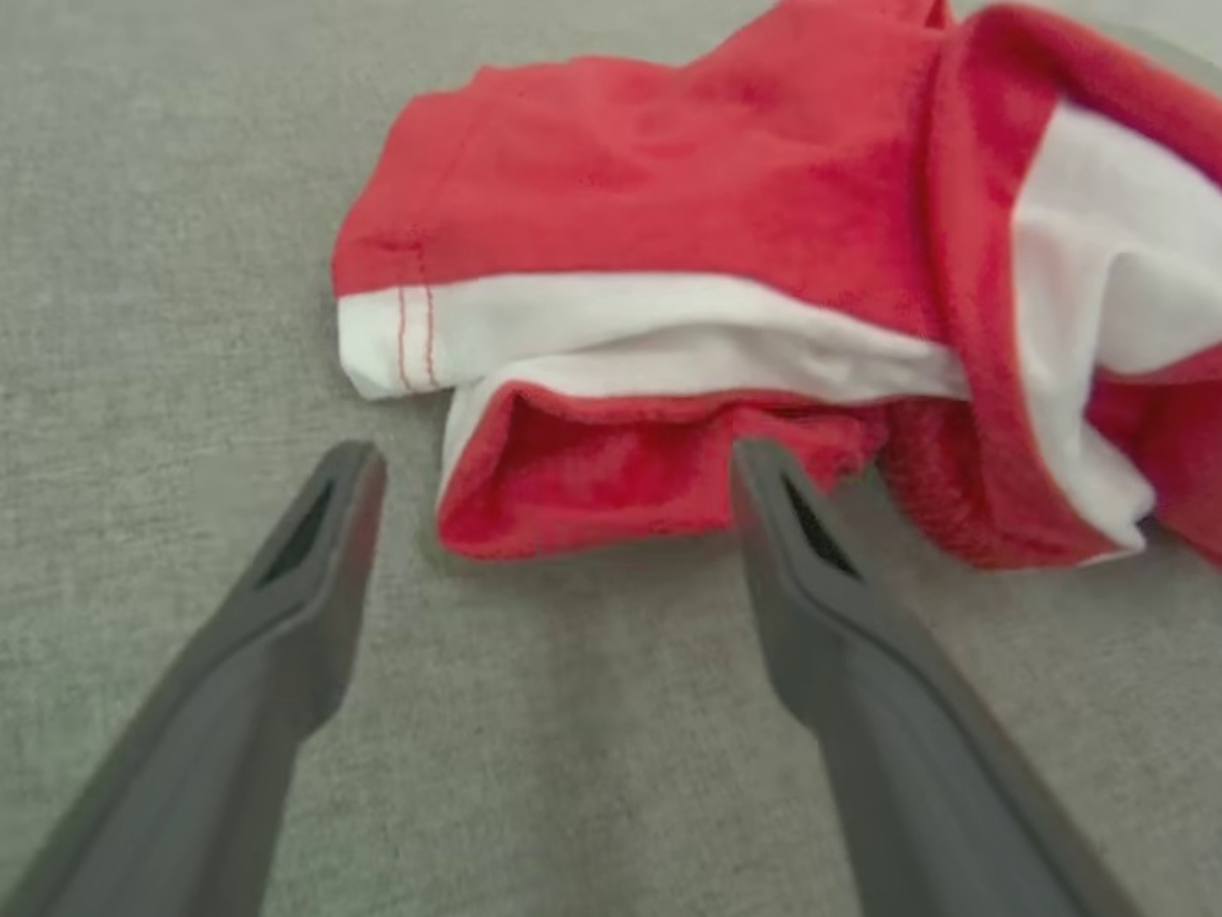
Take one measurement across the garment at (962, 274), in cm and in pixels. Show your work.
True span ≈ 8.3 cm
Edge pixels: (919, 524), (1010, 6)
Span in pixels = √((1010 − 919)² + (524 − 6)²) = 526 px
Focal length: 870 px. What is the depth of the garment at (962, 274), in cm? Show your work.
Distance from the camera = focal length × true span ÷ span in pixels = 870 × 8.3 ÷ 526 = 13.7 cm
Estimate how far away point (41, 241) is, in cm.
15.7
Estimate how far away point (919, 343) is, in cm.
12.5
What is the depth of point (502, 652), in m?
0.122
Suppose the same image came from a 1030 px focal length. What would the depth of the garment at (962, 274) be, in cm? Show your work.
Distance from the camera = focal length × true span ÷ span in pixels = 1030 × 8.3 ÷ 526 = 16.3 cm
